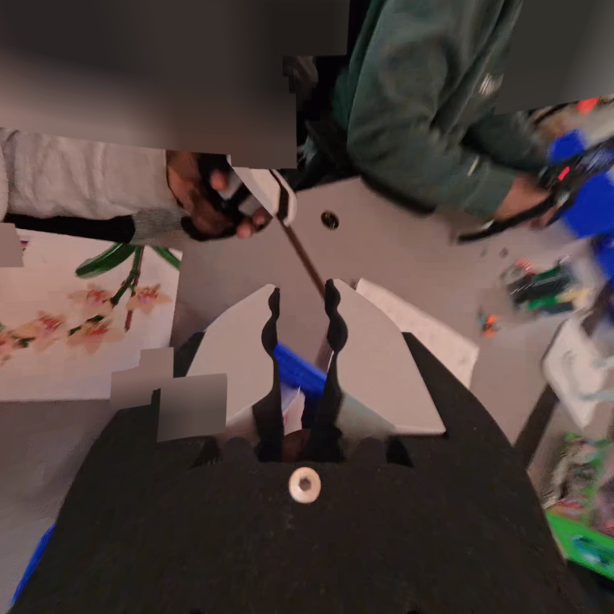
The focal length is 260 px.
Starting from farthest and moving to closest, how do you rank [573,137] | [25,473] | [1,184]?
[573,137], [1,184], [25,473]

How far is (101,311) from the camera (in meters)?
0.28

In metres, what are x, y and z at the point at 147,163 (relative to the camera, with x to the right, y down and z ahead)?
(-0.164, -0.147, 0.265)

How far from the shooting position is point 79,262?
289 mm

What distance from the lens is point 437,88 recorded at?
1.277 ft

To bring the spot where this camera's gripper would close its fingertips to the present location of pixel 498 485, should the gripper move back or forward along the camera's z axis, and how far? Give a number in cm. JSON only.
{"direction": "back", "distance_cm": 9.0}

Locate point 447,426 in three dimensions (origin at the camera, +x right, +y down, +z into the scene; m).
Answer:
(0.035, 0.030, 0.064)

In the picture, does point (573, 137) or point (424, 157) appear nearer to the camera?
point (424, 157)

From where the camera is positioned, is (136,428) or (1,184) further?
(1,184)

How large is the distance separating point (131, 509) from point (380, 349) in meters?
0.07

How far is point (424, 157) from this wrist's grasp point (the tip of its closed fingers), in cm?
42.6

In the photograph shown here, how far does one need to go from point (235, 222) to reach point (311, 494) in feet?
0.79

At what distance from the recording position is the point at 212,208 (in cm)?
23.8

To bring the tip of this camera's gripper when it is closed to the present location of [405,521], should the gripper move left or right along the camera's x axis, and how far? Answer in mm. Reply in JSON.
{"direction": "right", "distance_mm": 19}

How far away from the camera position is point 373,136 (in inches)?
17.31

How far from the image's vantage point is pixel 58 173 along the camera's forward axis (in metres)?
0.27

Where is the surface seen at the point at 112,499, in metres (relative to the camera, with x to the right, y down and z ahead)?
(-0.038, 0.038, 0.050)

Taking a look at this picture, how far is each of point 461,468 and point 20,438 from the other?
354 mm

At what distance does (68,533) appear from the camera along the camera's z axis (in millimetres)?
46

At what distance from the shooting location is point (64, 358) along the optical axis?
0.26 metres

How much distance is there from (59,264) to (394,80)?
0.51 meters

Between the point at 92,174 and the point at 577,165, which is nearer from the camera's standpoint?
the point at 92,174

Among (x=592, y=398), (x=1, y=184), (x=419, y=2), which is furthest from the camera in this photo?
(x=592, y=398)

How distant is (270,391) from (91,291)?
316 mm

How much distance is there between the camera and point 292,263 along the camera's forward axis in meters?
0.40

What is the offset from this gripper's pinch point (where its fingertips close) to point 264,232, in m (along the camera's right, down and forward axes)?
(-0.064, -0.104, 0.252)

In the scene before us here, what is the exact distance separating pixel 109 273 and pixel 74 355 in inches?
3.75
